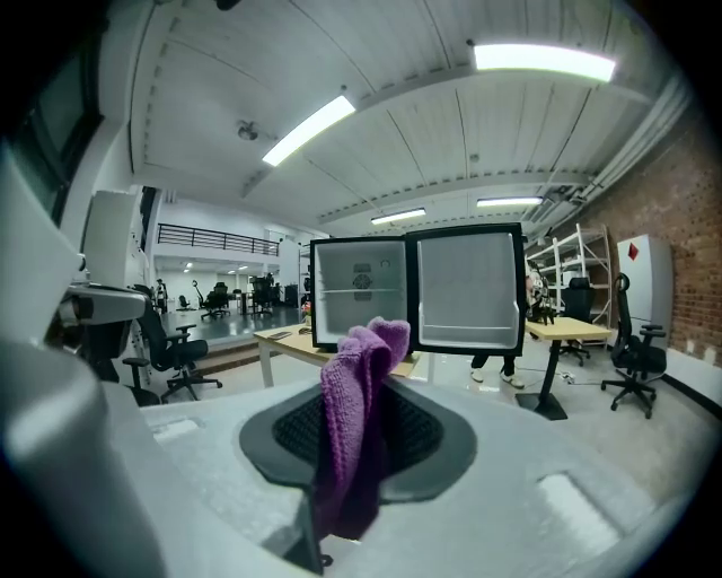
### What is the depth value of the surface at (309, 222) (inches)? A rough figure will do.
About 153 in

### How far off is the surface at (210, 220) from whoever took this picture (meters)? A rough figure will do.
About 2.98 m

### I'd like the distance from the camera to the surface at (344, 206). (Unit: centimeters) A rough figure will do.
About 344 cm

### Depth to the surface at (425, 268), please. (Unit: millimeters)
About 584 mm

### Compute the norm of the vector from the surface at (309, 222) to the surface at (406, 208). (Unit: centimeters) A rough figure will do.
About 229 cm

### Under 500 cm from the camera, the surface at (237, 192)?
Yes

